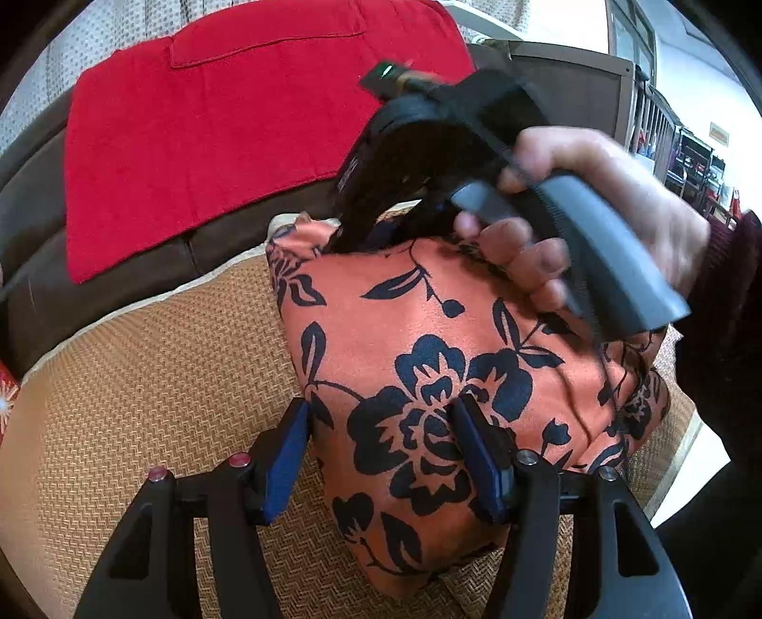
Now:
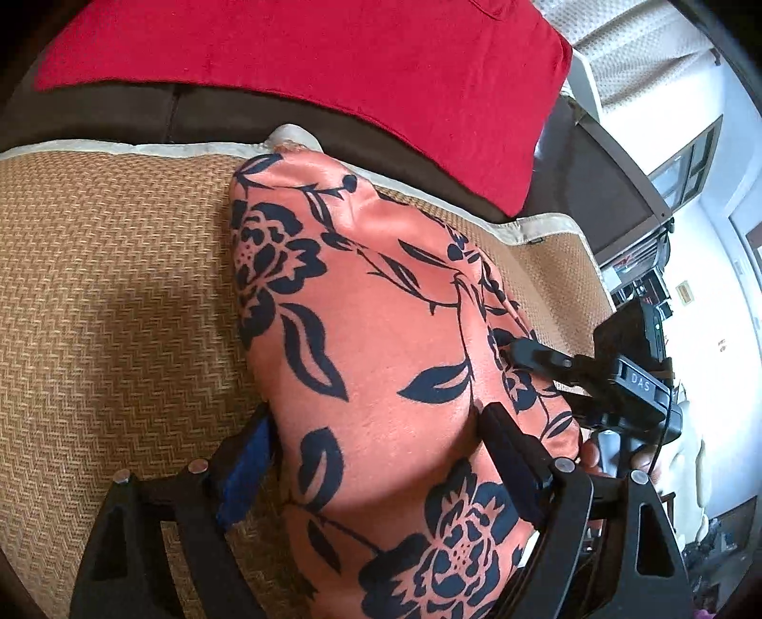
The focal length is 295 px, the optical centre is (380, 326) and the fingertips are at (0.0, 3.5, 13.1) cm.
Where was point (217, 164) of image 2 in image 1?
[238, 269]
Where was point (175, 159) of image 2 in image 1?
[208, 281]
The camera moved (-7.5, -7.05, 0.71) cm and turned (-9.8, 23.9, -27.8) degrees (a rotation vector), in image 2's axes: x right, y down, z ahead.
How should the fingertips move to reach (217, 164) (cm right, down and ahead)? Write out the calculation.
Match in image 1: (238, 269)
Lens distortion: too large to triangulate
Depth ≈ 18.6 cm
Right of the camera ≈ -13.4 cm
Down from the camera ≈ -13.3 cm
From the fingertips = (right, down, depth) − fingertips = (-13.4, -13.3, 18.6) − (0.0, 3.5, 13.1) = (-13.4, -16.8, 5.5) cm
If I closed now, would that point be between the fingertips? no
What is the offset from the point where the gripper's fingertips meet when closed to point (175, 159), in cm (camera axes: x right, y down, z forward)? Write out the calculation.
Match in image 1: (208, 281)
Lens distortion: too large to triangulate
Depth ≈ 16.3 cm
Right of the camera ≈ -16.4 cm
Down from the camera ≈ -13.4 cm
From the fingertips = (right, down, depth) − fingertips = (-16.4, -13.4, 16.3) − (0.0, 3.5, 13.1) = (-16.4, -16.9, 3.2) cm
If I closed now, would that point be between the fingertips? no
